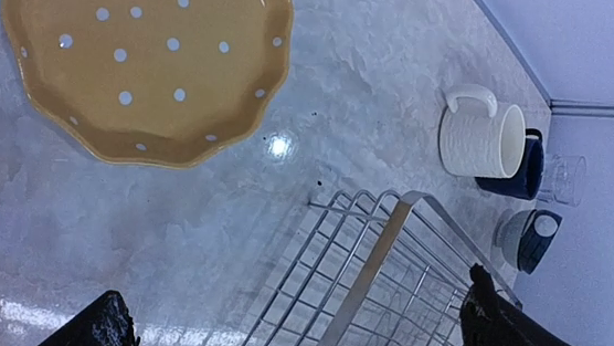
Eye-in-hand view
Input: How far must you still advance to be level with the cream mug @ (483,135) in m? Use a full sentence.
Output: The cream mug @ (483,135) lies ahead of the gripper tips, along the gripper axis, by 0.301 m.
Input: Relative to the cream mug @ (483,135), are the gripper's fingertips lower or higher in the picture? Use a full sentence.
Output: The gripper's fingertips are lower in the picture.
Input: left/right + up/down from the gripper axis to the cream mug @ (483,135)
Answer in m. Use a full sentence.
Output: The sideways and vertical offset from the gripper's axis to the cream mug @ (483,135) is 0.224 m to the right and 0.110 m down.
